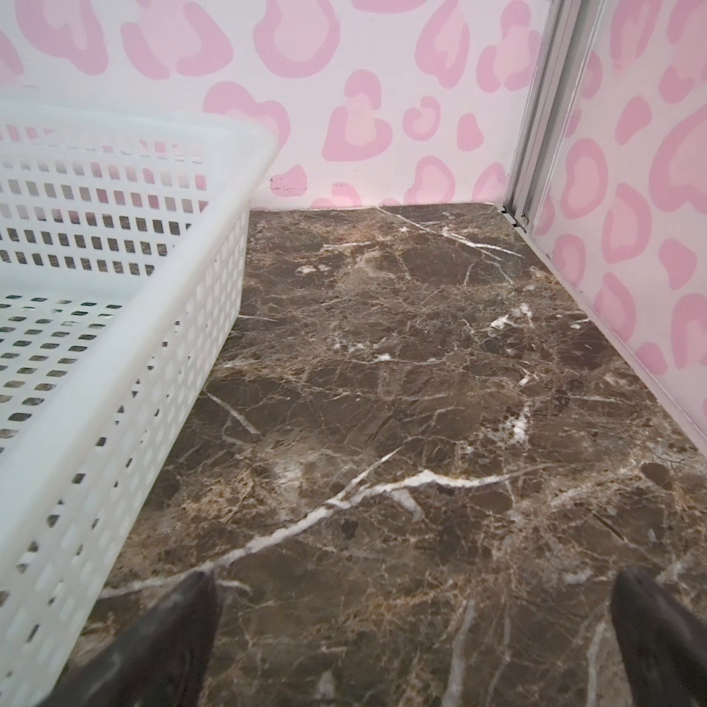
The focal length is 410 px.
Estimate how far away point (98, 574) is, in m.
0.154
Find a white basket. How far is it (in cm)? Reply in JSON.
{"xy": [25, 357], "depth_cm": 23.9}
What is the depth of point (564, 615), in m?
0.173
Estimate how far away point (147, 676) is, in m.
0.073
